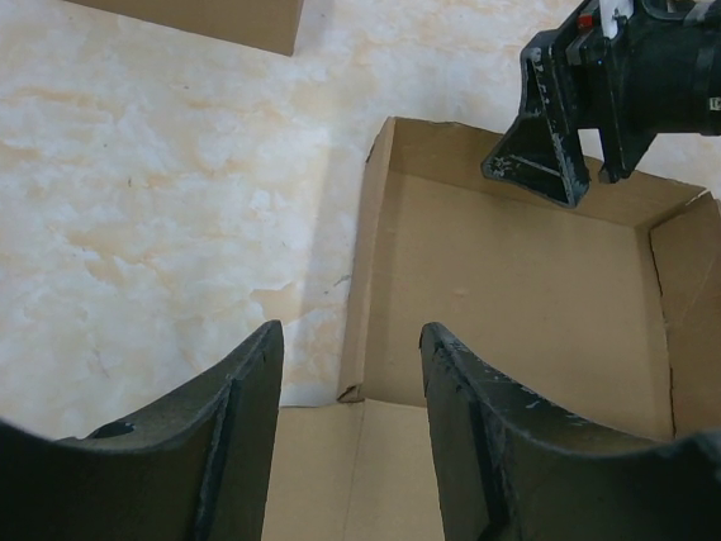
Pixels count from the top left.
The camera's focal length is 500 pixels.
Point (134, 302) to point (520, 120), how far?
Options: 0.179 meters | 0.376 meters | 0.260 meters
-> 0.260 meters
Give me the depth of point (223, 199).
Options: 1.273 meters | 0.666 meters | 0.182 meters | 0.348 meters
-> 0.348 meters
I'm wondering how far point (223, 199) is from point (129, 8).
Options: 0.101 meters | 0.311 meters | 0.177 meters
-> 0.177 meters
